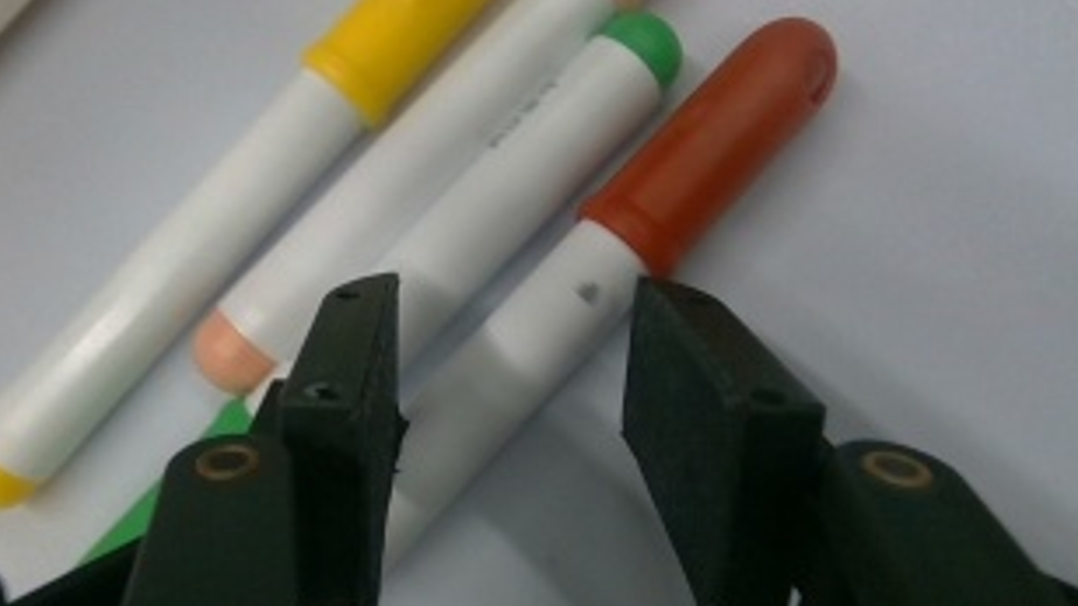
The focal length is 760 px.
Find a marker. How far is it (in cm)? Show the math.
Position in the image: (383, 43)
Endpoints: (210, 172), (271, 229)
Size in pixels = sqrt((271 - 210)^2 + (229 - 172)^2) = 83 px
True size: about 1.4 cm
Distance from the camera = focal length * true size / size in pixels = 760 * 1.4 / 83 = 12.8 cm
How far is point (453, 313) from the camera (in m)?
0.12
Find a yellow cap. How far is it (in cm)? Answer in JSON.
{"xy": [418, 8], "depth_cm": 12.9}
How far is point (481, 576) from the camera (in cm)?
11.6
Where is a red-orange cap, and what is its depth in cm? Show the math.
Position in the image: (680, 183)
Endpoints: (625, 239), (818, 27)
Size in pixels = sqrt((818 - 625)^2 + (239 - 27)^2) = 287 px
True size: about 4.6 cm
Distance from the camera = focal length * true size / size in pixels = 760 * 4.6 / 287 = 12.2 cm
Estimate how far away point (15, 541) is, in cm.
13.0
